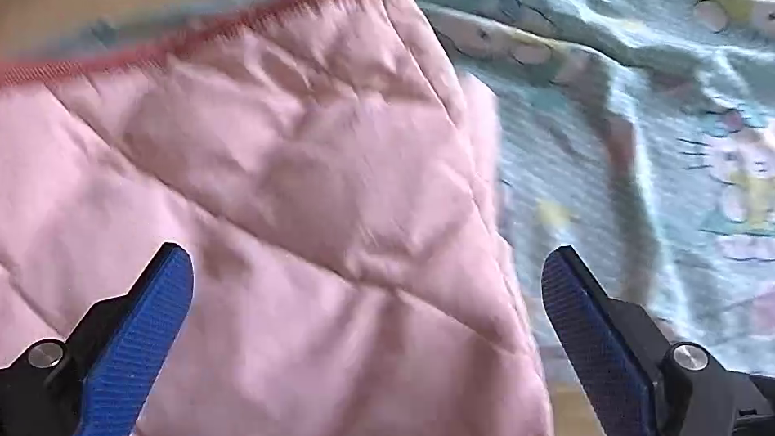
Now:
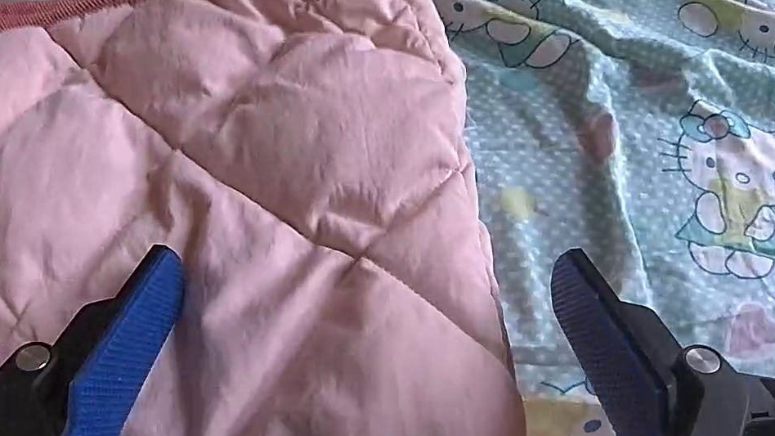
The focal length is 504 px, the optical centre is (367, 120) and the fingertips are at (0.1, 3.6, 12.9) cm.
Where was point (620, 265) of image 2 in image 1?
[650, 262]
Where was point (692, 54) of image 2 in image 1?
[705, 54]
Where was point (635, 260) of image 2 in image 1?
[663, 256]
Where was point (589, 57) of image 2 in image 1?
[608, 70]
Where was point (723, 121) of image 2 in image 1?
[739, 114]
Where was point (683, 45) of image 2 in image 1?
[696, 46]
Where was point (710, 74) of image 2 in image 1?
[723, 71]
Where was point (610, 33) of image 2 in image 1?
[626, 44]
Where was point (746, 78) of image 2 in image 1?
[758, 70]
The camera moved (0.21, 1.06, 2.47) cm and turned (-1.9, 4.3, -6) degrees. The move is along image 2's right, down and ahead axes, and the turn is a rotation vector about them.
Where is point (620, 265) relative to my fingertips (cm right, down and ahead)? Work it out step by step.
Match in image 1: (650, 262)
Lens distortion: too large to triangulate
Estimated depth ≈ 18.5 cm
Right of the camera ≈ 10.5 cm
Down from the camera ≈ 6.1 cm
From the fingertips = (right, down, depth) - fingertips = (10.5, 6.1, 18.5) - (0.1, 3.6, 12.9) = (10.4, 2.5, 5.6) cm
Between the fingers? no
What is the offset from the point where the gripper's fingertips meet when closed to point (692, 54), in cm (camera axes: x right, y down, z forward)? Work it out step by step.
Match in image 1: (705, 54)
Lens distortion: too large to triangulate
Estimated depth ≈ 25.6 cm
Right of the camera ≈ 19.6 cm
Down from the camera ≈ -4.0 cm
From the fingertips = (right, down, depth) - fingertips = (19.6, -4.0, 25.6) - (0.1, 3.6, 12.9) = (19.5, -7.6, 12.7) cm
Between the fingers? no
